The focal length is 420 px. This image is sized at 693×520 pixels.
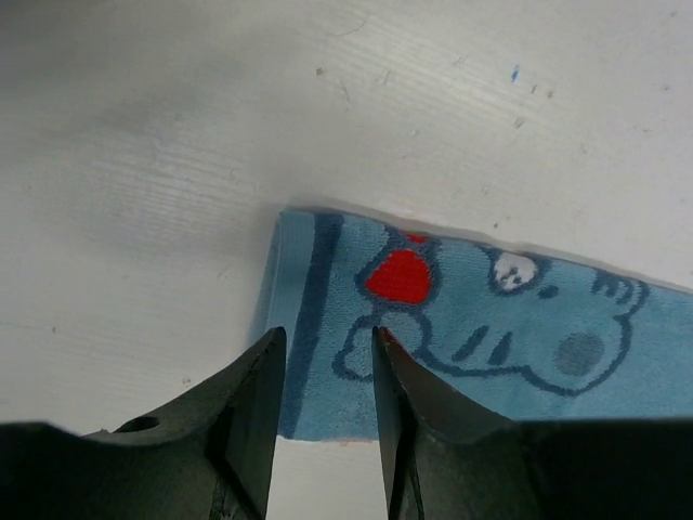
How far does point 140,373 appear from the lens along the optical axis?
0.199 meters

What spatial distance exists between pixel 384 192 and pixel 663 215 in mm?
139

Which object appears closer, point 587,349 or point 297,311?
point 297,311

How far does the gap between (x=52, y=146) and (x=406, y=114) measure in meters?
0.135

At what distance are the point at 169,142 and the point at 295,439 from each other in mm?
155

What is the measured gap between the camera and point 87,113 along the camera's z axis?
152 mm

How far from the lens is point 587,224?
0.199 metres

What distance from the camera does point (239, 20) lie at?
5.79 inches

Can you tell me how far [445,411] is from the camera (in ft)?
0.256

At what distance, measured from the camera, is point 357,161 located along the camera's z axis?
0.566ft

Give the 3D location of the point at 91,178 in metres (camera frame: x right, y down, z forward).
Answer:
(-0.101, -0.033, 0.162)

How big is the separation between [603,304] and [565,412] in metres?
0.071

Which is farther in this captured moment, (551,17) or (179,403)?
(551,17)

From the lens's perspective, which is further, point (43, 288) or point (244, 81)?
point (43, 288)

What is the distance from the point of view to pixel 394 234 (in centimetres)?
18.1

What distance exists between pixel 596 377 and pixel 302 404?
0.537ft

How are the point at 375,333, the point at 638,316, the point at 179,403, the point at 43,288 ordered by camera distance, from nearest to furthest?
the point at 179,403
the point at 375,333
the point at 43,288
the point at 638,316

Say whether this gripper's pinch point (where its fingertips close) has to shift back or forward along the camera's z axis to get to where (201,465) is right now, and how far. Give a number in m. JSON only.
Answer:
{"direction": "back", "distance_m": 0.088}

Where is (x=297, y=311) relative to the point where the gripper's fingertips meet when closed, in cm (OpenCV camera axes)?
(-1.7, -0.3, 3.8)

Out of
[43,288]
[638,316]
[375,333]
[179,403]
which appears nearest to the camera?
[179,403]

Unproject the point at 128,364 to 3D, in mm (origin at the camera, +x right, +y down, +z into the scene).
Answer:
(-106, 47, 196)

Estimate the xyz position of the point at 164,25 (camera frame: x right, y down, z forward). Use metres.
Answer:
(-0.066, -0.083, 0.145)

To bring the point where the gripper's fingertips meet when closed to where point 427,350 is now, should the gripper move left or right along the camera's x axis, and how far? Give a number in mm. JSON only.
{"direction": "right", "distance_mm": 44}

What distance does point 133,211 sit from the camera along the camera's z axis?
169 mm

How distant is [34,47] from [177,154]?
0.055 m

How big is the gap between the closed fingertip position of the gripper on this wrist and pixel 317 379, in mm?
63

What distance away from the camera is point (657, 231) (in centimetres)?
20.6
